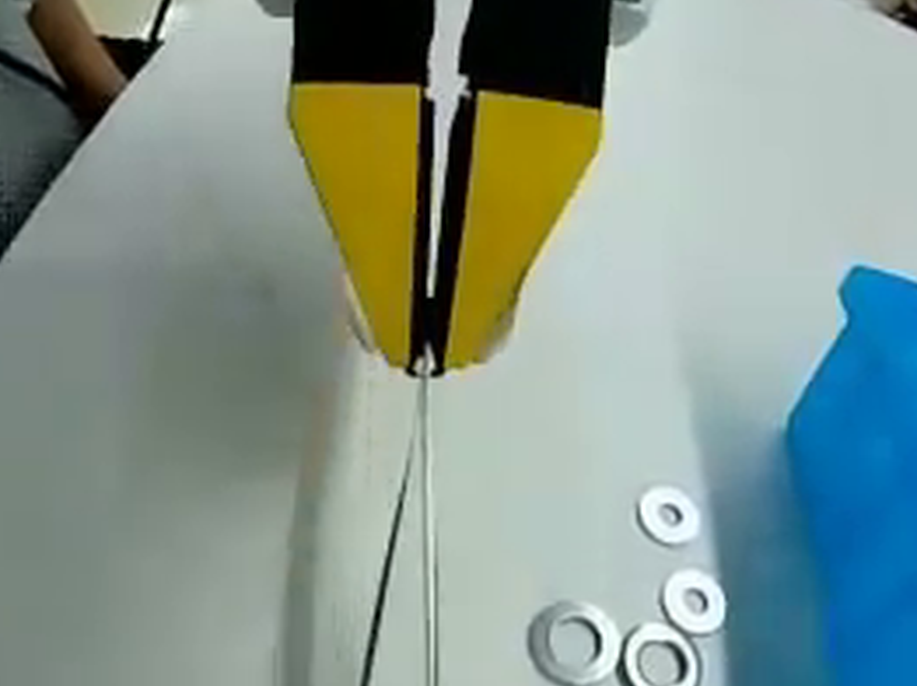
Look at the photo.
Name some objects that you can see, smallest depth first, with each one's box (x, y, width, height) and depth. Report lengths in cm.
- silver metal washer: [662, 567, 66, 70]; 15.6 cm
- silver metal washer: [637, 486, 63, 60]; 17.1 cm

